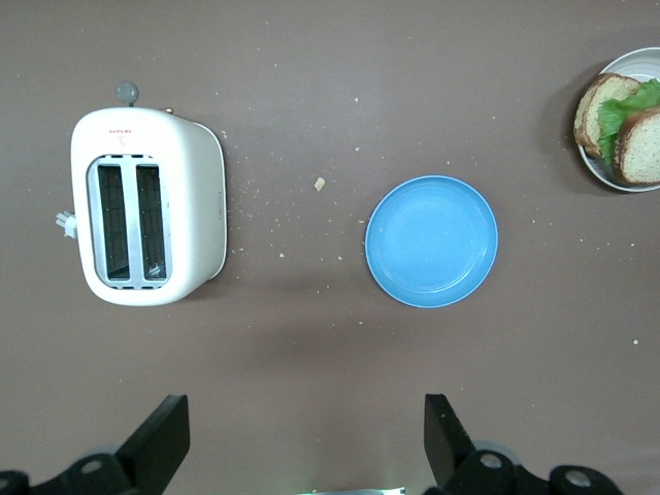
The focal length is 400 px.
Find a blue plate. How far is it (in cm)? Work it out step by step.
Pixel: (431, 231)
Opposite edges: (401, 302), (461, 182)
Apparent span = √((461 - 401)² + (302 - 182)²) = 134 px
Actual span ≈ 19.9 cm
Distance from the camera = focal length × actual span / apparent span = 400 × 19.9 / 134 = 59.4 cm
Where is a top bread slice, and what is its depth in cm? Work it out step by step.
Pixel: (635, 162)
Opposite edges: (636, 112), (636, 184)
Apparent span = 184 - 112 = 72 px
Actual span ≈ 9.8 cm
Distance from the camera = focal length × actual span / apparent span = 400 × 9.8 / 72 = 54.4 cm
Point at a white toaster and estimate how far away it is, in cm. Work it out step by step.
Pixel: (147, 167)
Opposite edges: (142, 108), (142, 305)
Apparent span = 305 - 108 = 197 px
Actual span ≈ 21.6 cm
Distance from the camera = focal length × actual span / apparent span = 400 × 21.6 / 197 = 43.9 cm
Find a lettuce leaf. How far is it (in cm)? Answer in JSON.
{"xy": [615, 110], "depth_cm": 53.8}
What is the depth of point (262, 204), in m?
0.598
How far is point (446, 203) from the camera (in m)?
0.598
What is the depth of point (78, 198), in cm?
43.4
